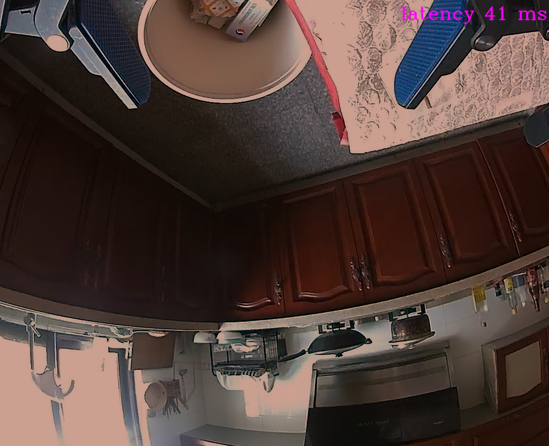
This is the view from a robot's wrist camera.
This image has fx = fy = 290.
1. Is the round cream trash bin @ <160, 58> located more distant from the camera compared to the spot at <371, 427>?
No.
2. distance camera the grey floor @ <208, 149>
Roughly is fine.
4 ft.
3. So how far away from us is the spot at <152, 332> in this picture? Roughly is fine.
4 ft.
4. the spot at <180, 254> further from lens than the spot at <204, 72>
Yes.
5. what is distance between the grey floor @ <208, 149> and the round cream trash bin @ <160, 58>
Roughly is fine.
3 ft.
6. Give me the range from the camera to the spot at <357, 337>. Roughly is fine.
5 ft.
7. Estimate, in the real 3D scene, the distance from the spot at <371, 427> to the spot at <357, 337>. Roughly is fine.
2 ft.
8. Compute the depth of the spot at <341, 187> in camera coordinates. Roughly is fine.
5 ft.
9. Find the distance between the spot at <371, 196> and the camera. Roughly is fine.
5 ft.
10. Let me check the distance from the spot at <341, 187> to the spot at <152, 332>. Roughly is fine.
4 ft.
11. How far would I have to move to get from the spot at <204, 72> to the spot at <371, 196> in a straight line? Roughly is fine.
4 ft.
